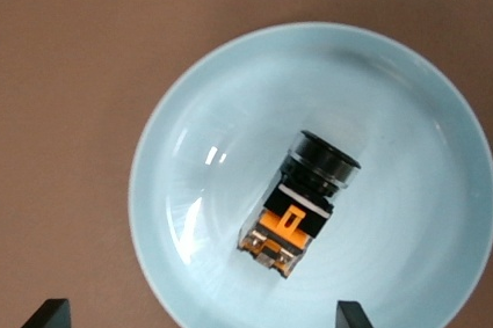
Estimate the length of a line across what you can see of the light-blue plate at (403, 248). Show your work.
Actual size: about 18.5 cm
Opposite edges: (138, 259), (485, 138)
Size in pixels = sqrt((485 - 138)^2 + (259 - 138)^2) = 367 px
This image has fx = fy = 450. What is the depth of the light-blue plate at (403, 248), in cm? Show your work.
Depth = focal length * actual size / size in pixels = 450 * 18.5 / 367 = 22.7 cm
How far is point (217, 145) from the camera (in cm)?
23.6
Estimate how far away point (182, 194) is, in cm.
24.1
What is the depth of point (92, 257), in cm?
26.0
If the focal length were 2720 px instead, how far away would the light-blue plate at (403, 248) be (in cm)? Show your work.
Depth = focal length * actual size / size in pixels = 2720 * 18.5 / 367 = 137.1 cm
